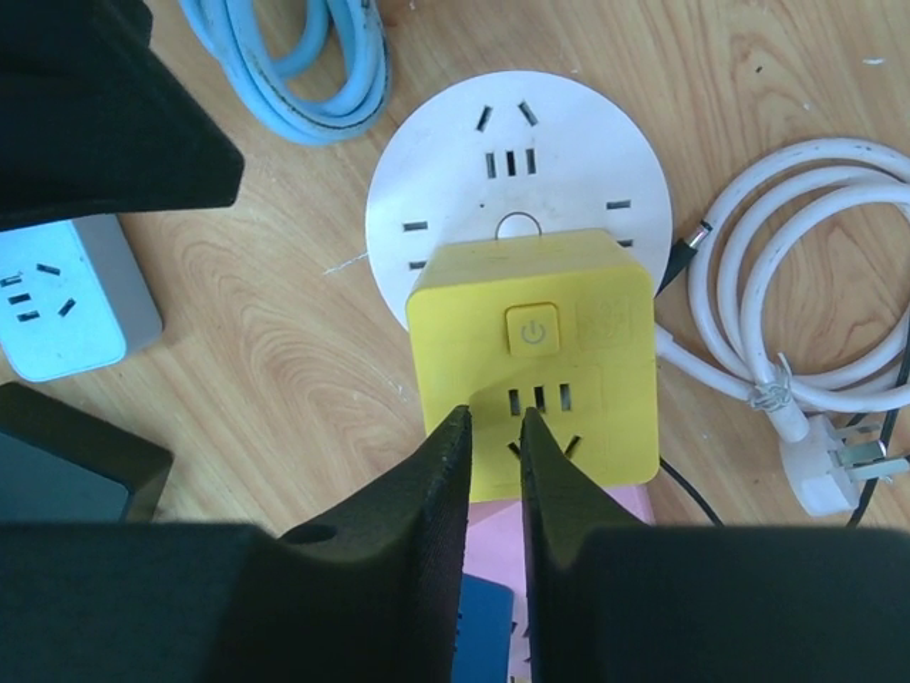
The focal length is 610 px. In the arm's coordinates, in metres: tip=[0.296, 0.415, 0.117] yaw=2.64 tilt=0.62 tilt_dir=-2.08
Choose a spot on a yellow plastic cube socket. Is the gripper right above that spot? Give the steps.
Yellow plastic cube socket: pixel (532, 319)
Going straight down, the gripper lands at: (496, 413)
Offset right in the picture ~ 0.008 m
Offset up in the picture ~ 0.024 m
Picture right, in the arm's axes = (cos(yaw), sin(yaw)) = (cos(2.64), sin(2.64)) = (-0.877, 0.481)
Picture up, in the arm's axes = (-sin(yaw), cos(yaw)) = (-0.481, -0.877)
Move = offset right * picture right + offset up * picture up = 0.008 * (-0.877, 0.481) + 0.024 * (-0.481, -0.877) = (-0.019, -0.017) m
New position = tip + move = (0.296, 0.415) + (-0.019, -0.017) = (0.277, 0.398) m
Distance to move = sqrt((-0.019)**2 + (-0.017)**2) = 0.025 m
Lined up (within 0.02 m)? 0.025 >= 0.02, so no
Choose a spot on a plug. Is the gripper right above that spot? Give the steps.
Plug: pixel (833, 458)
Going straight down, the gripper lands at: (496, 413)
Offset right in the picture ~ 0.121 m
Offset up in the picture ~ -0.042 m
Picture right, in the arm's axes = (cos(yaw), sin(yaw)) = (cos(2.64), sin(2.64)) = (-0.877, 0.481)
Picture up, in the arm's axes = (-sin(yaw), cos(yaw)) = (-0.481, -0.877)
Move = offset right * picture right + offset up * picture up = 0.121 * (-0.877, 0.481) + (-0.042) * (-0.481, -0.877) = (-0.086, 0.095) m
New position = tip + move = (0.296, 0.415) + (-0.086, 0.095) = (0.210, 0.510) m
Distance to move = sqrt((-0.086)**2 + 0.095**2) = 0.128 m
Lined up (within 0.02 m)? 0.128 >= 0.02, so no
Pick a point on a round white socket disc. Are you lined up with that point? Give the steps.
Round white socket disc: pixel (519, 160)
Going straight down, the gripper lands at: (496, 413)
Offset right in the picture ~ 0.006 m
Offset up in the picture ~ 0.062 m
Picture right, in the arm's axes = (cos(yaw), sin(yaw)) = (cos(2.64), sin(2.64)) = (-0.877, 0.481)
Picture up, in the arm's axes = (-sin(yaw), cos(yaw)) = (-0.481, -0.877)
Move = offset right * picture right + offset up * picture up = 0.006 * (-0.877, 0.481) + 0.062 * (-0.481, -0.877) = (-0.035, -0.051) m
New position = tip + move = (0.296, 0.415) + (-0.035, -0.051) = (0.261, 0.364) m
Distance to move = sqrt((-0.035)**2 + (-0.051)**2) = 0.062 m
Lined up (within 0.02 m)? 0.062 >= 0.02, so no
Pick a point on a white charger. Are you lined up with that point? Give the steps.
White charger: pixel (54, 281)
Going straight down, the gripper lands at: (496, 413)
Offset right in the picture ~ -0.152 m
Offset up in the picture ~ 0.023 m
Picture right, in the arm's axes = (cos(yaw), sin(yaw)) = (cos(2.64), sin(2.64)) = (-0.877, 0.481)
Picture up, in the arm's axes = (-sin(yaw), cos(yaw)) = (-0.481, -0.877)
Move = offset right * picture right + offset up * picture up = -0.152 * (-0.877, 0.481) + 0.023 * (-0.481, -0.877) = (0.122, -0.093) m
New position = tip + move = (0.296, 0.415) + (0.122, -0.093) = (0.418, 0.322) m
Distance to move = sqrt(0.122**2 + (-0.093)**2) = 0.153 m
Lined up (within 0.02 m)? 0.153 >= 0.02, so no
